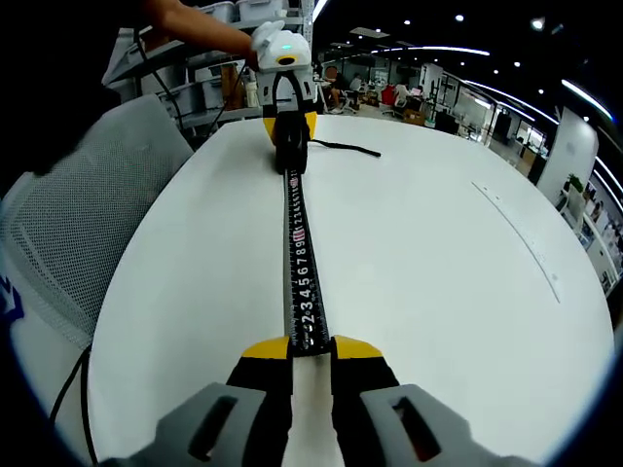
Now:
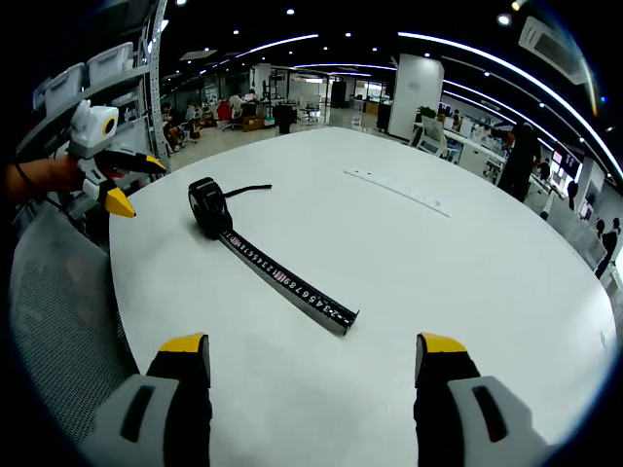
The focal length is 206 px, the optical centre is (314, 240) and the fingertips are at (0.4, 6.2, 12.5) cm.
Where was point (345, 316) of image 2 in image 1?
[314, 321]
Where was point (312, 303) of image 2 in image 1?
[299, 286]
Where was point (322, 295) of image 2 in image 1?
[317, 286]
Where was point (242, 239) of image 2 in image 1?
[300, 182]
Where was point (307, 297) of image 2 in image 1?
[301, 275]
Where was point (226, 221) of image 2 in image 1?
[300, 158]
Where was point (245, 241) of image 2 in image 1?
[300, 185]
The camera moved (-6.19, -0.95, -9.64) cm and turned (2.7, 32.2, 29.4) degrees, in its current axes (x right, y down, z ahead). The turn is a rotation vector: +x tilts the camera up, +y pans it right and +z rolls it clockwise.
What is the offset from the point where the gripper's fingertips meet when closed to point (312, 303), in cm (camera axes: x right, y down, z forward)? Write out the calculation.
Match in image 1: (299, 286)
Lens distortion: small
Corrected for the turn = (299, 286) rotated by (-2.7, -32.2, -29.4) degrees = (204, 341)
Parallax in x = 204 - 312 = -108 px
Pixels from centre = 204 - 314 = -110 px
Depth = (focal length * move right - pixels from centre * move ahead) / parallax = (206 * (-6.19) - (-110) * (-9.64)) / (-108) = (-1275.14 - 1060.4) / (-108) = -2335.54 / (-108) = 21.6 cm
Right of the camera ≈ -0.1 cm
Down from the camera ≈ 6.9 cm
Offset = (right, down, depth) - fingertips = (-0.1, 6.9, 21.6) - (0.4, 6.2, 12.5) = (-0.5, 0.7, 9.1) cm
Between the fingers? no
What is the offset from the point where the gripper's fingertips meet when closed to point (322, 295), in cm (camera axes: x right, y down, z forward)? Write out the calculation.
Match in image 1: (317, 286)
Lens distortion: small
Corrected for the turn = (317, 286) rotated by (-2.7, -32.2, -29.4) degrees = (225, 327)
Parallax in x = 225 - 322 = -97 px
Pixels from centre = 225 - 314 = -89 px
Depth = (focal length * move right - pixels from centre * move ahead) / parallax = (206 * (-6.19) - (-89) * (-9.64)) / (-97) = (-1275.14 - 857.96) / (-97) = -2133.1 / (-97) = 22.0 cm
Right of the camera ≈ 0.9 cm
Down from the camera ≈ 6.1 cm
Offset = (right, down, depth) - fingertips = (0.9, 6.1, 22.0) - (0.4, 6.2, 12.5) = (0.5, -0.1, 9.5) cm
Between the fingers? no
